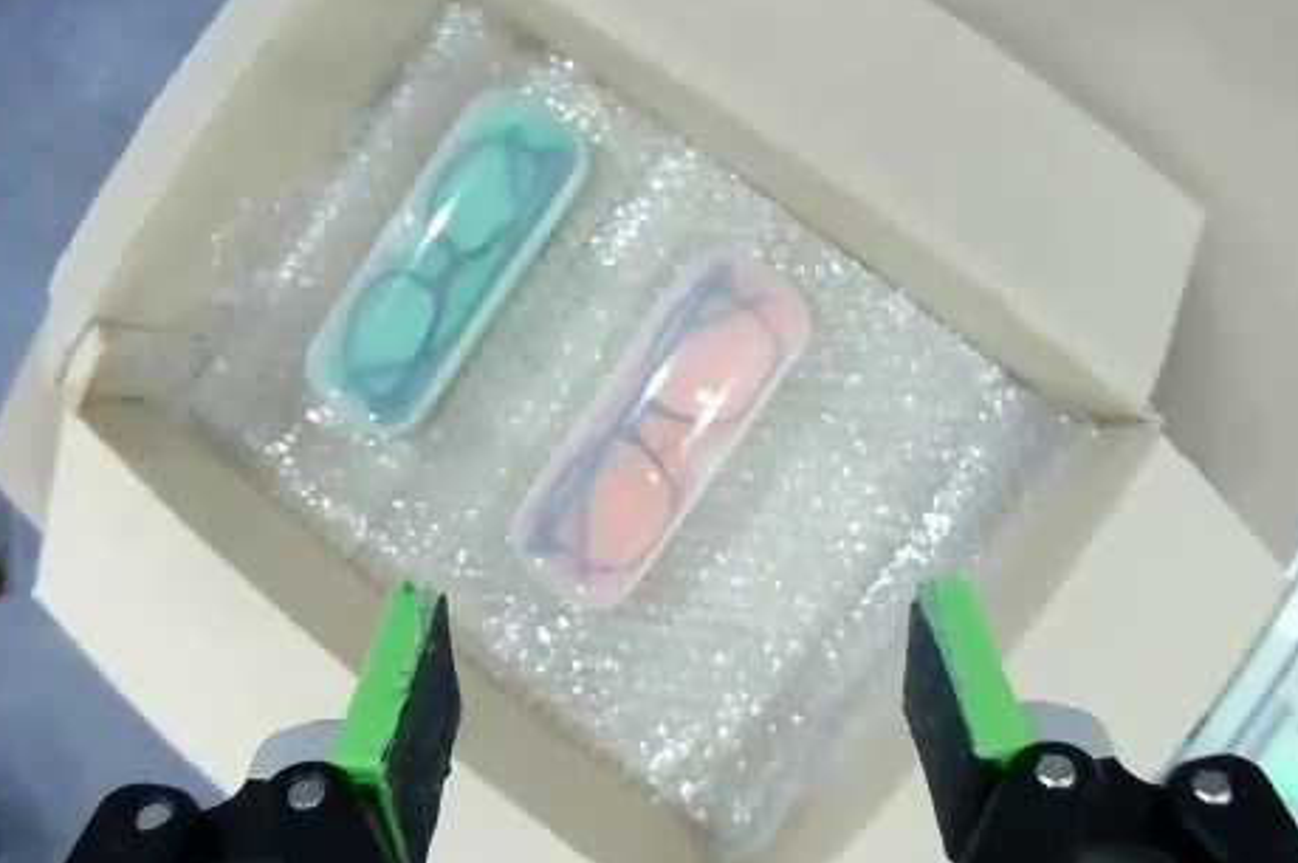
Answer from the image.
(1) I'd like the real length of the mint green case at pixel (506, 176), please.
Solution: 162 mm
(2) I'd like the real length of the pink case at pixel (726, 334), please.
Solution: 170 mm
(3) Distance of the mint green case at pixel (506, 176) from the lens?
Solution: 443 mm
